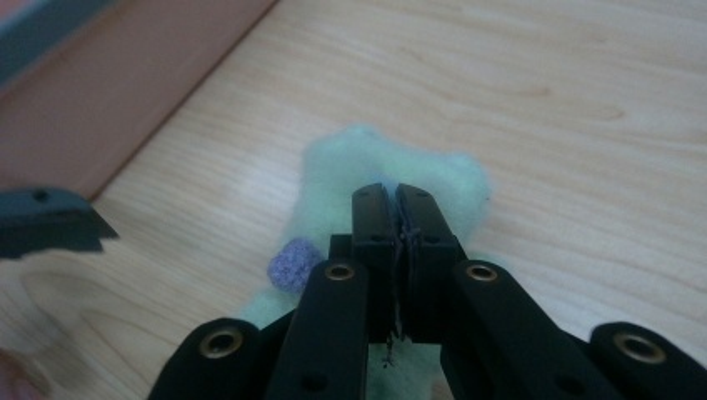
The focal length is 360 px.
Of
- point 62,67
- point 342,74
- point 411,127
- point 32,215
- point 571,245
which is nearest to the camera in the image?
point 32,215

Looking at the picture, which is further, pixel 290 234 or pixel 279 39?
pixel 279 39

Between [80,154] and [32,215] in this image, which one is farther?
[80,154]

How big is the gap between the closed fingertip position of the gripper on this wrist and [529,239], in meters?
0.098

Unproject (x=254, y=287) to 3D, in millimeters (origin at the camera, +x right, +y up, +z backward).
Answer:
(-45, -40, -167)

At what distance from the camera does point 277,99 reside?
0.738 feet

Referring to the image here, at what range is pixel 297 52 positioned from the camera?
0.806 feet

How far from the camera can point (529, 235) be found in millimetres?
174

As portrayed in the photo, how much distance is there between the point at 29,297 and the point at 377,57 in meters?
0.231

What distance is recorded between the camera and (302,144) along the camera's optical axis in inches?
8.13

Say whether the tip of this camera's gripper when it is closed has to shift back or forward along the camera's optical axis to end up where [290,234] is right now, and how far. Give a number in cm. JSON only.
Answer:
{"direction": "forward", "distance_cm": 6.5}

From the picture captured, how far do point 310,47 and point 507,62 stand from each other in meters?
0.131

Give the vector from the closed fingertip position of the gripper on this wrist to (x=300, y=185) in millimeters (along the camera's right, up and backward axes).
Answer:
(-36, 16, -79)

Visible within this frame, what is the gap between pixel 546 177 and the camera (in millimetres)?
190

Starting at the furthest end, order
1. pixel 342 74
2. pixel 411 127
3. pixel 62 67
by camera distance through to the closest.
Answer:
pixel 342 74
pixel 411 127
pixel 62 67

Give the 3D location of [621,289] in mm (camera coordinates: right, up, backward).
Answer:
(120, -39, -160)

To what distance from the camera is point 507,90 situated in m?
0.220

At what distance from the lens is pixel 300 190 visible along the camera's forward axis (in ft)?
0.618

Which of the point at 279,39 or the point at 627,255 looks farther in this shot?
the point at 279,39

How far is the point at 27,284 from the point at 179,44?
14.4 cm

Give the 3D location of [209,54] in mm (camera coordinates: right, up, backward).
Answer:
(-90, 93, -228)

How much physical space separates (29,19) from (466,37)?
0.759 feet

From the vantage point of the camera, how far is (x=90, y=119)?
17.2 cm

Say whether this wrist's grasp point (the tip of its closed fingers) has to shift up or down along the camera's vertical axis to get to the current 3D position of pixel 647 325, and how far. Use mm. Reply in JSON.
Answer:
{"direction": "down", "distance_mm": 45}

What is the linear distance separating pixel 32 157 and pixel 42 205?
86 mm

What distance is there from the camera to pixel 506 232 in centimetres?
17.6

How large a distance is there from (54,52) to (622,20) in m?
0.330
